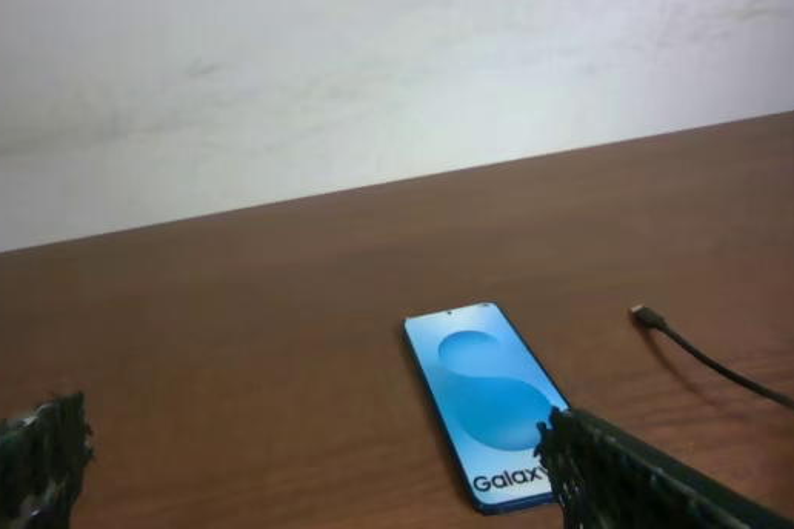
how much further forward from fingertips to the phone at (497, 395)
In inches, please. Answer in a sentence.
The approach-axis offset between the TCP and the phone at (497, 395) is 6.6 in.
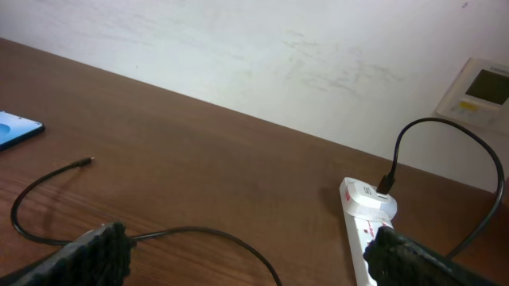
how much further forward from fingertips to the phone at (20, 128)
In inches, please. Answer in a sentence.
The approach-axis offset between the TCP and the phone at (20, 128) is 10.3 in.
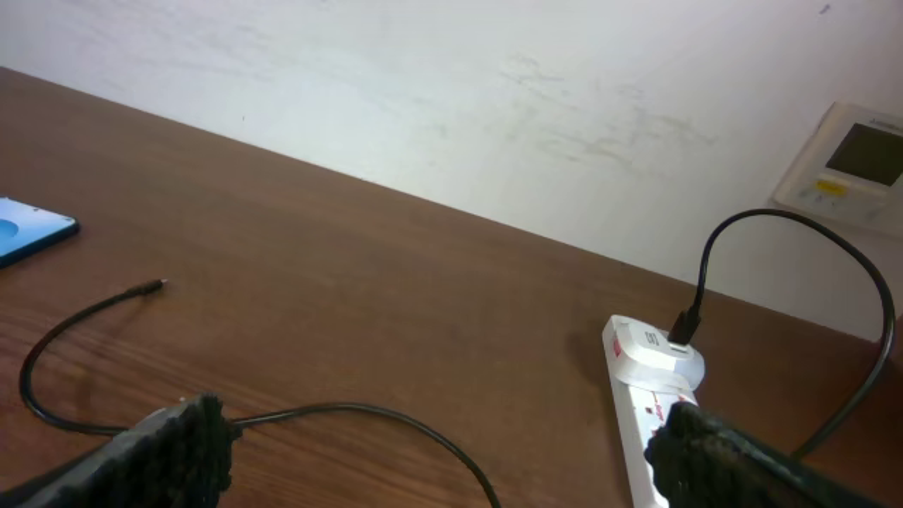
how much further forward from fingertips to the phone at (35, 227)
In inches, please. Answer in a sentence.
The approach-axis offset between the TCP and the phone at (35, 227) is 10.3 in.
